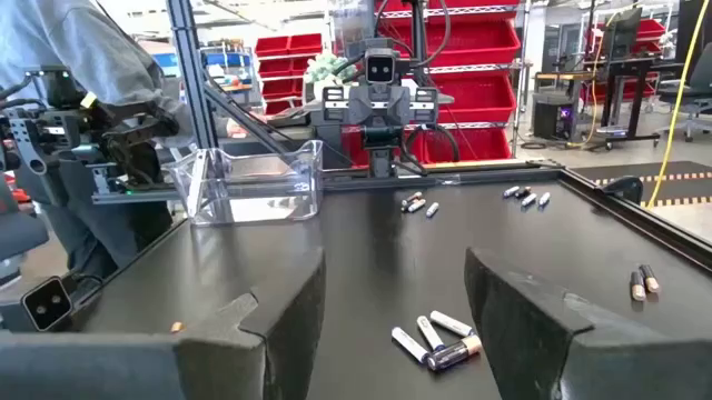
Horizontally in the frame, is the dark copper-tipped battery at [636, 278] to the right or left of the hand?
right
Is the white battery at [451, 323] out of reach for the gripper fingertips if they can only go 20 cm in a straight line?
Yes
